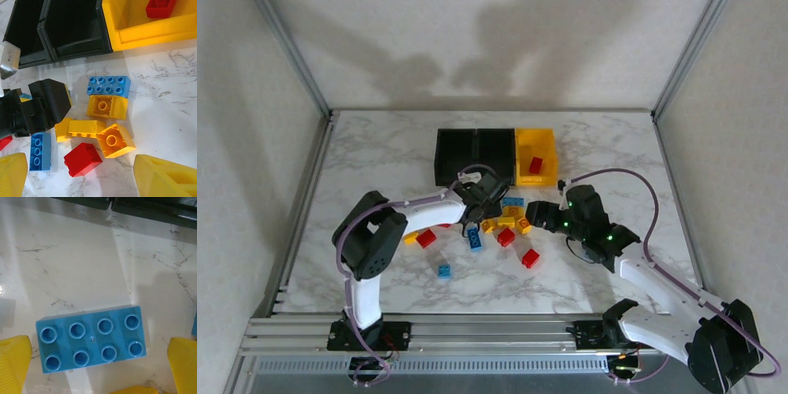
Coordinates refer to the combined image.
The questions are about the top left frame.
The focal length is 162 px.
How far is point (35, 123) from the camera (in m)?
0.207
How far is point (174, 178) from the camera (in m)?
0.070
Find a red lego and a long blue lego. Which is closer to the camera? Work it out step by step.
Red lego: pixel (83, 159), depth: about 21.9 cm
Long blue lego: pixel (39, 151), depth: about 27.8 cm
Comparison: 21.9 < 27.8
Closer to the camera: red lego
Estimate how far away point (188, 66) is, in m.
0.210
